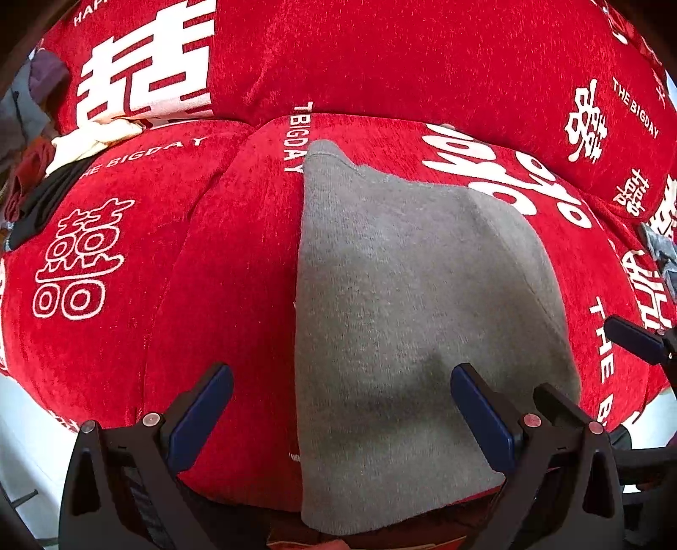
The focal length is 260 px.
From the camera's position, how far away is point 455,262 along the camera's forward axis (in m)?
0.16

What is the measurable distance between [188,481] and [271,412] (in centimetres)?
9.9

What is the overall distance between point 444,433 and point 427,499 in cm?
4.1

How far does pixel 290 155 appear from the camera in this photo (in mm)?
289

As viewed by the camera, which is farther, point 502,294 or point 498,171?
point 498,171

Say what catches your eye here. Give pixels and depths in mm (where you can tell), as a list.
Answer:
- red sofa back cushions [402,55]
- floor [21,444]
- grey knit garment [415,313]: 140 mm
- red sofa seat cushion [237,270]: 206 mm

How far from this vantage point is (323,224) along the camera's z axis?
16.2 cm

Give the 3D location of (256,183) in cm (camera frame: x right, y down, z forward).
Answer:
(-9.0, -11.2, 26.1)

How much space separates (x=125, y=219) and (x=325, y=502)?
0.33 meters

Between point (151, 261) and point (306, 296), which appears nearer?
point (306, 296)

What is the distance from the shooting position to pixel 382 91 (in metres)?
0.32

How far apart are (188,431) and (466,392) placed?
0.346ft

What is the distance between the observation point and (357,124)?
13.85 inches

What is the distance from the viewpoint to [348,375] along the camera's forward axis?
12.5 cm

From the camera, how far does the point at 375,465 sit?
0.11 metres

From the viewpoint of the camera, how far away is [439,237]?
17.7 cm

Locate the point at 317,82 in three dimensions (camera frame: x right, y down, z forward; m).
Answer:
(-0.032, -0.314, 0.311)

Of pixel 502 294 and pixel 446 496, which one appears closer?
pixel 446 496
